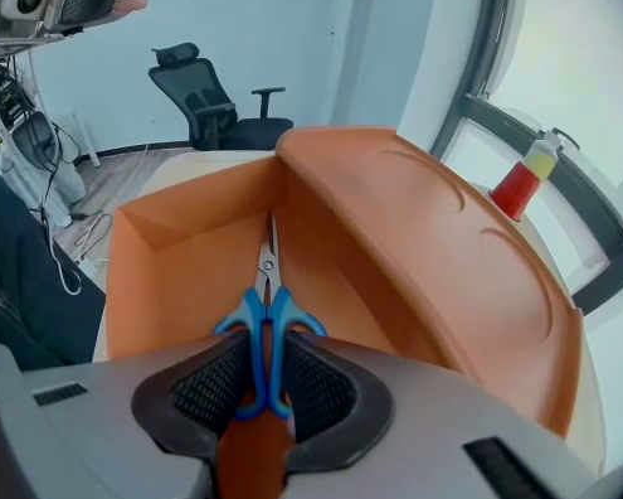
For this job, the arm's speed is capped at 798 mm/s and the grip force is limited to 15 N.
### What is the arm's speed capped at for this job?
The arm's speed is capped at 798 mm/s.

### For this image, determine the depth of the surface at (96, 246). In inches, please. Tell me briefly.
The depth is 31.4 inches.

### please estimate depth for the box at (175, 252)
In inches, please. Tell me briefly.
5.0 inches from the camera.

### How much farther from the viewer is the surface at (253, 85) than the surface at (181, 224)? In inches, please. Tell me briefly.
by 44.2 inches

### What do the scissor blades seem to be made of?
Shiny metal

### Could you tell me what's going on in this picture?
A gripper is positioned around a pair of scissors in an open orange container on a table, with an office chair and a window in the background.

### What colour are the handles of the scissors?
Blue

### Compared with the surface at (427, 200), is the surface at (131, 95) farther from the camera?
Yes

